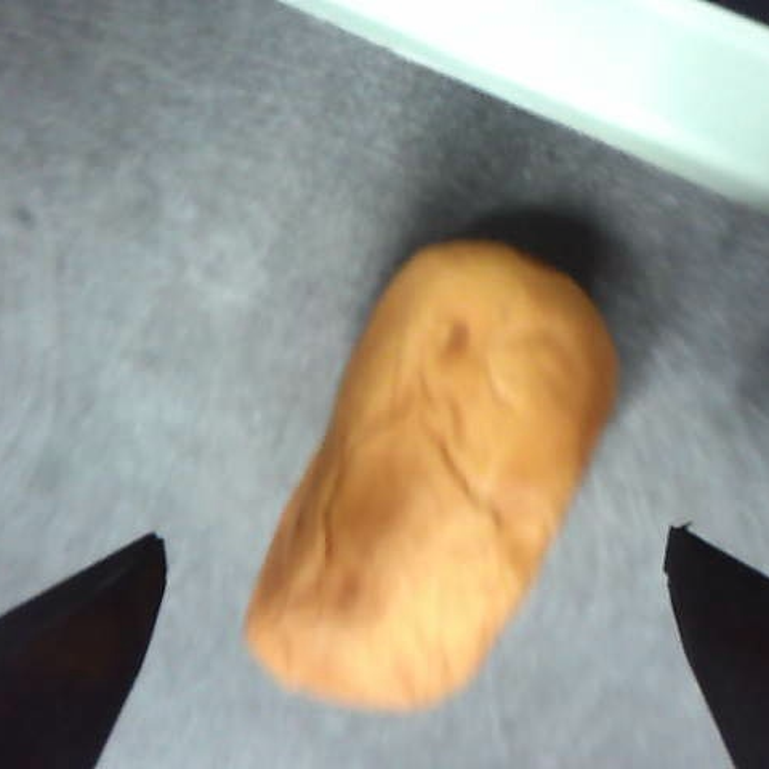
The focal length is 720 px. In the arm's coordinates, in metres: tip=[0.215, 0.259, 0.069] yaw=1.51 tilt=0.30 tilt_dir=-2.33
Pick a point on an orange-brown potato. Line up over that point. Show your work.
Orange-brown potato: pixel (438, 468)
Spot straight below the gripper: (420, 555)
Gap right in the image: about 0.003 m
Gap up in the image: about 0.017 m
Image right, in the arm's axes = (cos(yaw), sin(yaw)) = (cos(1.51), sin(1.51)) = (0.061, 0.998)
Image up, in the arm's axes = (-sin(yaw), cos(yaw)) = (-0.998, 0.061)
Move = gap right * image right + gap up * image up = 0.003 * (0.061, 0.998) + 0.017 * (-0.998, 0.061) = (-0.017, 0.004) m
Goal = tip + move = (0.215, 0.259) + (-0.017, 0.004) = (0.198, 0.263) m
Distance to move = sqrt((-0.017)^2 + 0.004^2) = 0.017 m
Lined up before moving (within 0.02 m)? 0.017 < 0.02, so yes
